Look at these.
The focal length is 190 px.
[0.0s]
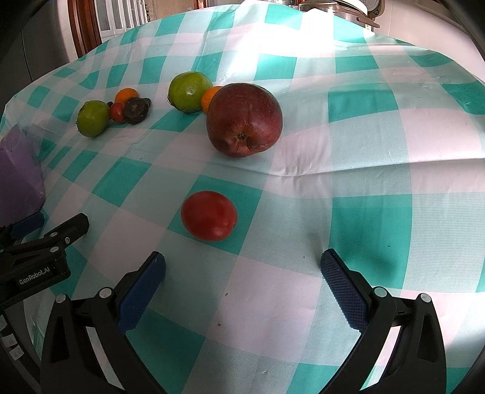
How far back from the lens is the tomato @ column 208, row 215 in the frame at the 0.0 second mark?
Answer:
Approx. 4.0 in.
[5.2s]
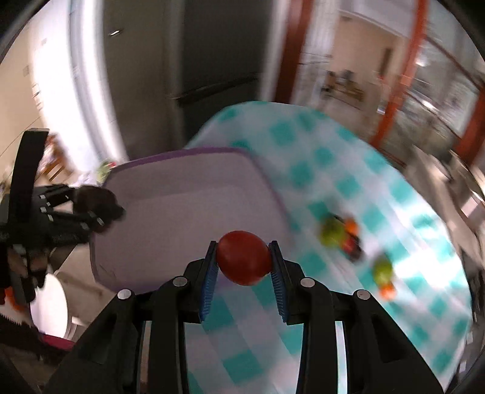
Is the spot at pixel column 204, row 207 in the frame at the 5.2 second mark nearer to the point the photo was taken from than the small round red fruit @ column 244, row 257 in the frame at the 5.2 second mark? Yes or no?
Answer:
No.
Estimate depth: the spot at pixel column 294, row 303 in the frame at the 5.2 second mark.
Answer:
Approx. 2.7 in.
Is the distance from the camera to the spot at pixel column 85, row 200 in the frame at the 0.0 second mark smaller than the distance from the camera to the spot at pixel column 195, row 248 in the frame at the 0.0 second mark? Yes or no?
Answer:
No.
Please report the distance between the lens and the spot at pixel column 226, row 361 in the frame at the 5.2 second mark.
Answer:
Approx. 8.9 in.
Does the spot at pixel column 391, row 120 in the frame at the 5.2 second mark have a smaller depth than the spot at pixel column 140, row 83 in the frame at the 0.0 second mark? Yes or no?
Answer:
No.
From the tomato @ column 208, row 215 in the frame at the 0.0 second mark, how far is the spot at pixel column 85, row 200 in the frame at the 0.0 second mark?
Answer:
Approx. 6.0 in.
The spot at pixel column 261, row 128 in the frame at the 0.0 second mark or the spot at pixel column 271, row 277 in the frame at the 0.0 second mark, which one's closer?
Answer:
The spot at pixel column 271, row 277 in the frame at the 0.0 second mark.
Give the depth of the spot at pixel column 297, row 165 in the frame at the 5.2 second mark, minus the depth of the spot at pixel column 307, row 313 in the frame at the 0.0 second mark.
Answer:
13.7 in.
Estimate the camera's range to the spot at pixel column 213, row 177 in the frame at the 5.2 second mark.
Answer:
Approx. 17.0 in.
